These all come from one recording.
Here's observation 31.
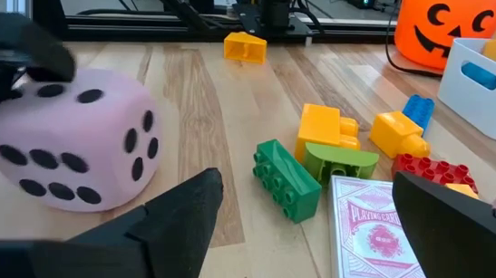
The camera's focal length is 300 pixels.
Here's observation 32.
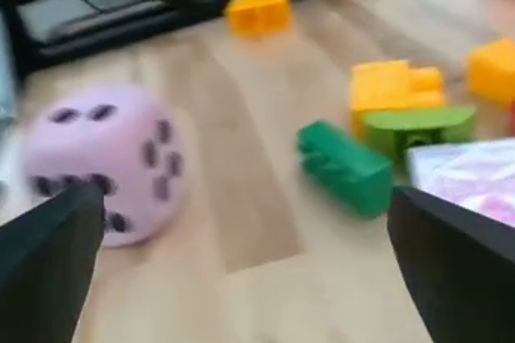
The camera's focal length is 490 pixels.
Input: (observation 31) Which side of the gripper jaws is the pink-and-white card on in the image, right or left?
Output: Right
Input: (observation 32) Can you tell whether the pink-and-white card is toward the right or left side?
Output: Right
